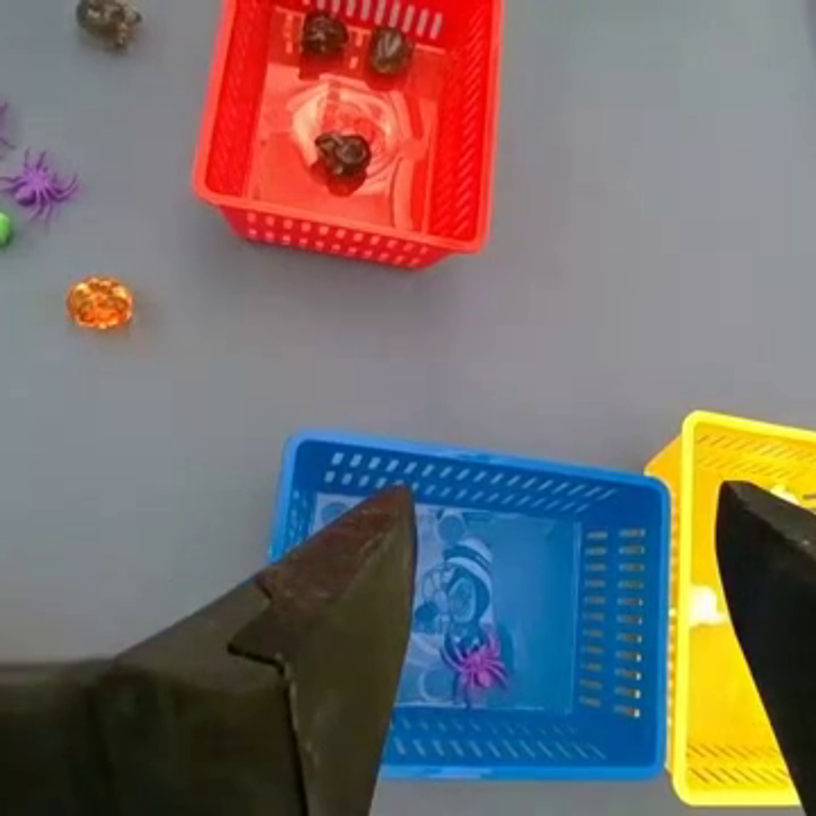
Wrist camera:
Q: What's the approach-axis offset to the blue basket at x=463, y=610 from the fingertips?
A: 170 mm
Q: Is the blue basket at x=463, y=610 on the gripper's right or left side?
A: left
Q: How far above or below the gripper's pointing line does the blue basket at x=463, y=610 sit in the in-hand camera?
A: down: 139 mm
